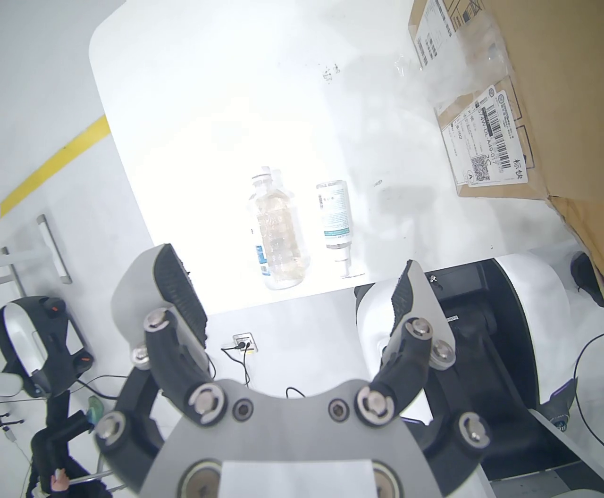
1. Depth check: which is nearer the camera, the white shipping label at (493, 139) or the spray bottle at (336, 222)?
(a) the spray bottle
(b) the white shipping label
b
